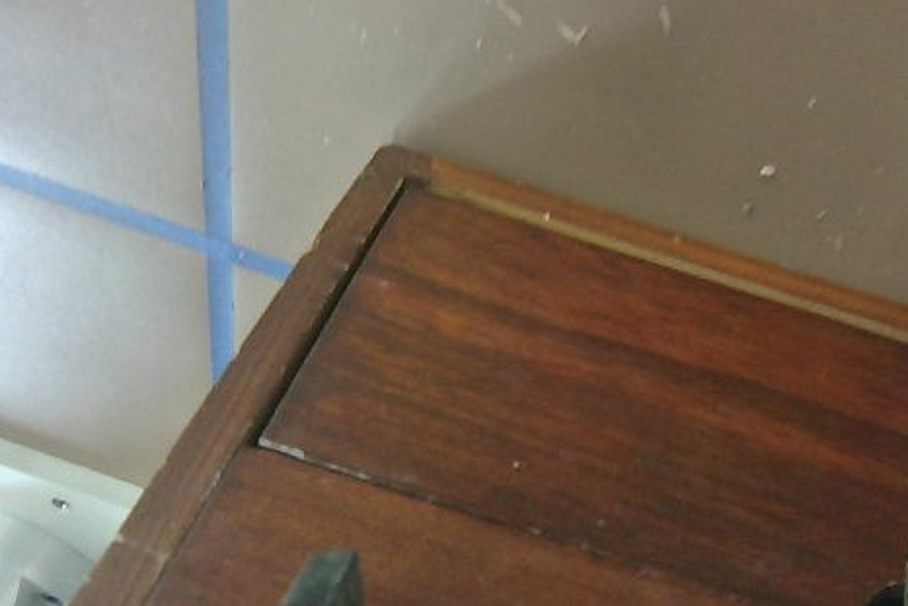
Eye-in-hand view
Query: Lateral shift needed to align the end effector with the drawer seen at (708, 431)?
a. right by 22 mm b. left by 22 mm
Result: a.
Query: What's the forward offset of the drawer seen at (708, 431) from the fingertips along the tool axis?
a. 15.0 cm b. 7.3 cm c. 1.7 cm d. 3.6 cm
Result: b.
